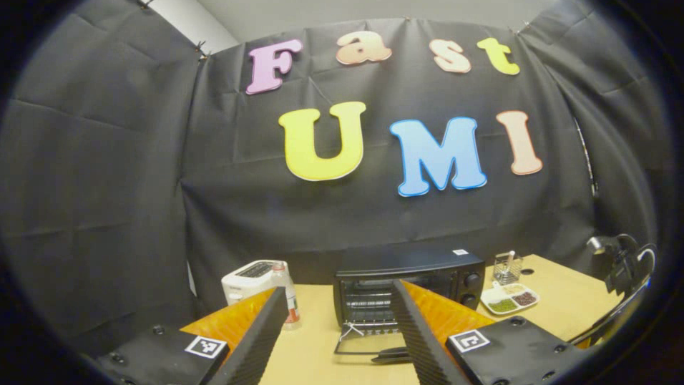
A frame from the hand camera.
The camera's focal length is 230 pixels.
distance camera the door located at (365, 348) 43.1cm
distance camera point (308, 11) 196.0cm
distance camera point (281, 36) 104.4cm
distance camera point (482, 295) 53.5cm
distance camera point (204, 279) 91.0cm
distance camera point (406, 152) 85.3cm
